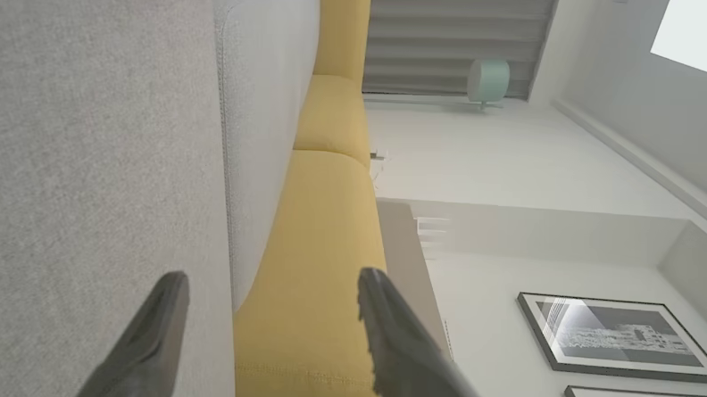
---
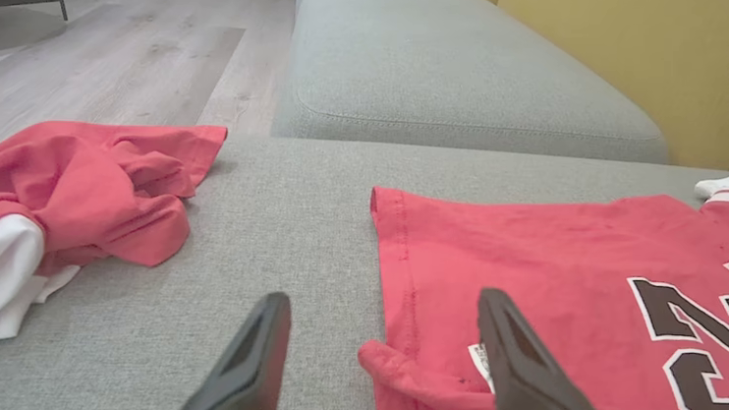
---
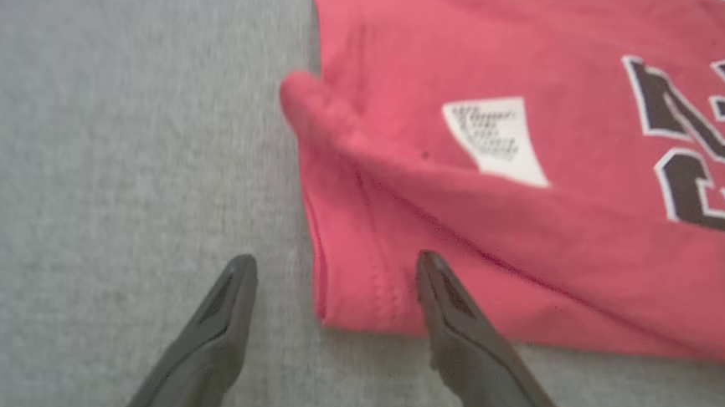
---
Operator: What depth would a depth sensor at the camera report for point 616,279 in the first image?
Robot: About 227cm.
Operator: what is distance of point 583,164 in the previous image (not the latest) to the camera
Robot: About 45cm.
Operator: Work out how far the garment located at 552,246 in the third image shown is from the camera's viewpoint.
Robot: About 12cm.
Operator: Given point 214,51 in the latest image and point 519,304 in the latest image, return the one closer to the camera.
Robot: Point 519,304 in the latest image.
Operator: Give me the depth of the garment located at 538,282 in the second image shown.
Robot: About 26cm.
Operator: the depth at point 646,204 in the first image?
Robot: About 238cm.
